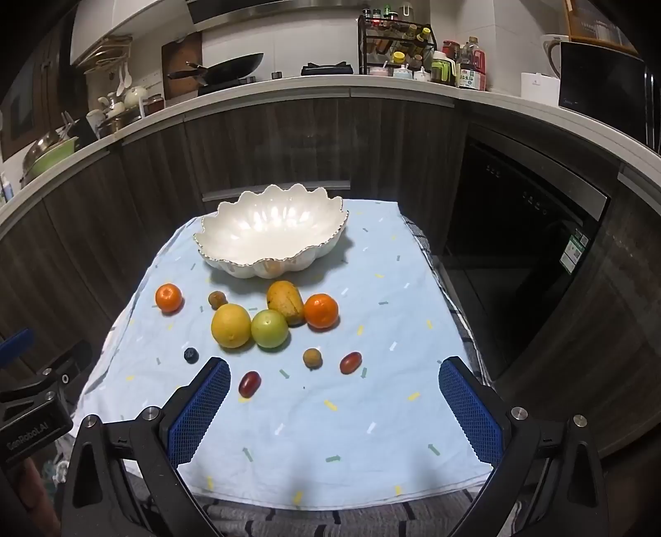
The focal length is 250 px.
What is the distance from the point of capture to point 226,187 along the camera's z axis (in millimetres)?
852

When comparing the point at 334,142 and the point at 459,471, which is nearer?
the point at 459,471

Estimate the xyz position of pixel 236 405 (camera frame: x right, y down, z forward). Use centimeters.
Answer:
(-11.3, 13.8, 25.3)

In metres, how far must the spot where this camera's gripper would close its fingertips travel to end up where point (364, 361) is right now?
0.18

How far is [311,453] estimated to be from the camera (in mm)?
214

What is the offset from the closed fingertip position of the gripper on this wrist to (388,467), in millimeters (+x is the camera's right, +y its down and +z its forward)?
(51, 142, 69)

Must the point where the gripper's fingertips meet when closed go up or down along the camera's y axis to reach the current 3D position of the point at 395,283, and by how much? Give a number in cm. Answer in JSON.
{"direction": "up", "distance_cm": 3.9}

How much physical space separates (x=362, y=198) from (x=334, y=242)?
1.871 feet

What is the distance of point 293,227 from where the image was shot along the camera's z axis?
52.2 centimetres

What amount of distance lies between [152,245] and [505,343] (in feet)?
4.88

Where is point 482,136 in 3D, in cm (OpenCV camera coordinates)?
(44.2, -44.5, 57.2)

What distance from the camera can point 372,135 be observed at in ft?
2.41

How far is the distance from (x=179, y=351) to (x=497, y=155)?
0.83 meters

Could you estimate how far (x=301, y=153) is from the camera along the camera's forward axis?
2.556 ft

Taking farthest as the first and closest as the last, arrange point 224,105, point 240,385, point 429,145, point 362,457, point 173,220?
point 173,220 > point 429,145 > point 224,105 > point 240,385 > point 362,457

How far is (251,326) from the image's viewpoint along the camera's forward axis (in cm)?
30.0

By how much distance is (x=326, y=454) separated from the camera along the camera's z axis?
0.21 metres

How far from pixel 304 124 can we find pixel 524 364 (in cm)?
94.4

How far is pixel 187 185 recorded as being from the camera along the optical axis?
2.711ft

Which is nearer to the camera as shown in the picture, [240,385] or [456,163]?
[240,385]

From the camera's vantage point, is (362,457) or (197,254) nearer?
(362,457)

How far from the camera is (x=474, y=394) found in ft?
0.24

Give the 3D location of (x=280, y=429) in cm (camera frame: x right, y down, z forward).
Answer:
(-5.7, 15.2, 23.3)

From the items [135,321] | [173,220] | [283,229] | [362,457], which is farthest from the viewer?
[173,220]

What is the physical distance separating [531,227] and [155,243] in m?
1.44

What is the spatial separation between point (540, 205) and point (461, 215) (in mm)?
426

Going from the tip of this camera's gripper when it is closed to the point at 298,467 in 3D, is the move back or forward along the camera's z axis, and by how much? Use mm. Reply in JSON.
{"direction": "forward", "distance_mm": 73}
